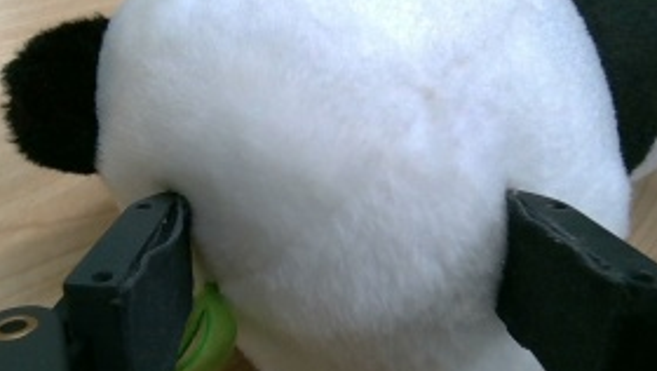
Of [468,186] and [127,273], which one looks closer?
[127,273]

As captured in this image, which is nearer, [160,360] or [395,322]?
[160,360]

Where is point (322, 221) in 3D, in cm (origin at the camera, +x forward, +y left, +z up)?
(9.9, 0.1, -0.7)

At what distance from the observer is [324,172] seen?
9.7 cm

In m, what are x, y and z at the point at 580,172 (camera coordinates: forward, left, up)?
(0.098, -0.047, 0.002)

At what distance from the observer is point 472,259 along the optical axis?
8.9 cm

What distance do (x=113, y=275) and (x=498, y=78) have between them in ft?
0.267

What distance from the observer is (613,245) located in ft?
0.255

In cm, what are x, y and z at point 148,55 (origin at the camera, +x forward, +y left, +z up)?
(9.0, 3.2, 2.3)

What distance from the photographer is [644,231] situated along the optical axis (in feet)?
0.884

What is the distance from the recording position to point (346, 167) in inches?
3.80

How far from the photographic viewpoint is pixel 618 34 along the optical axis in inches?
5.10

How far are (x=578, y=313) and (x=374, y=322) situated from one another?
3.9 cm

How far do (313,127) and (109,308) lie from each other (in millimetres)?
49

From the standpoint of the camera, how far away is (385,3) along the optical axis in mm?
100

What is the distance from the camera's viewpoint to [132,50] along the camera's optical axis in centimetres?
9.3

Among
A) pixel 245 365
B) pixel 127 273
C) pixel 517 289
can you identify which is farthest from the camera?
pixel 245 365

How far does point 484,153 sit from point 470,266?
2.0cm

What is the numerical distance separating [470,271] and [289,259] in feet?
0.115

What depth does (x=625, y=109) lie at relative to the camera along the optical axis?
0.438 feet

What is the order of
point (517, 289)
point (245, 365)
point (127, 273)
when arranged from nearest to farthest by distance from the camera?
point (127, 273) → point (517, 289) → point (245, 365)

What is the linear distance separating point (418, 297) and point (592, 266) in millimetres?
36

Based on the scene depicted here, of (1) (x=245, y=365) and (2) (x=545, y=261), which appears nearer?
(2) (x=545, y=261)
